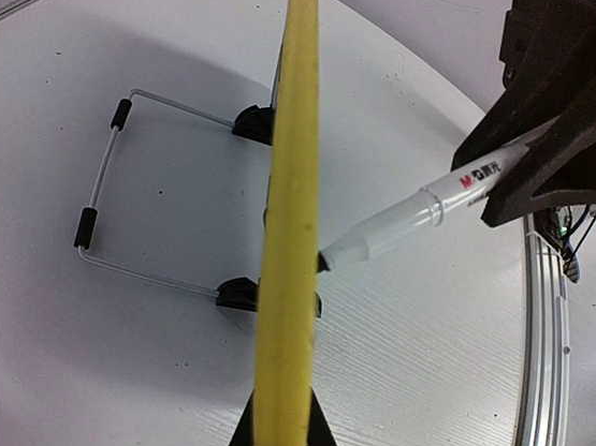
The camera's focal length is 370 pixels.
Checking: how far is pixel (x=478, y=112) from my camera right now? 607 mm.
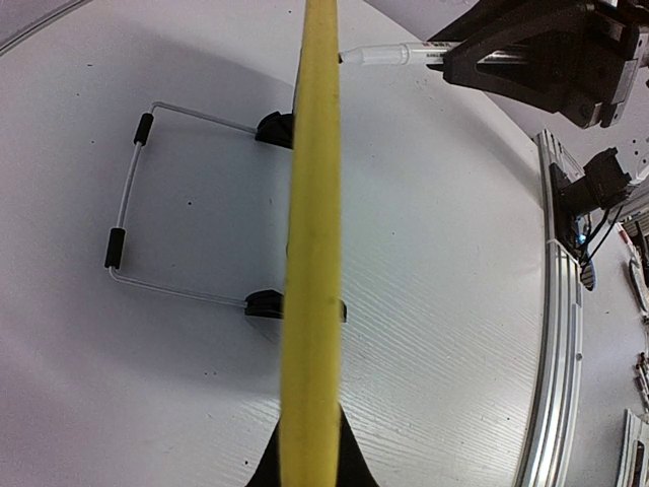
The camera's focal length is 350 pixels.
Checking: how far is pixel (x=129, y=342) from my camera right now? 199 mm.
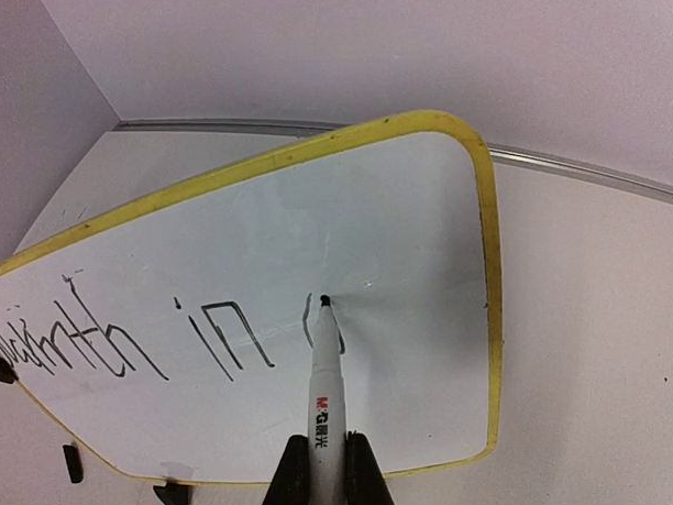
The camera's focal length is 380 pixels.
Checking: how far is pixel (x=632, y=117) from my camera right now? 293 mm.
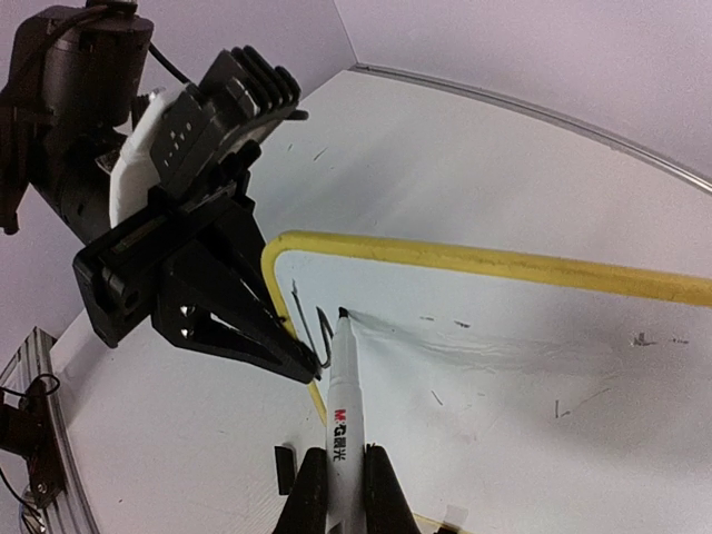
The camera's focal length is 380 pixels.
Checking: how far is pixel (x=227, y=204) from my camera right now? 175 mm.
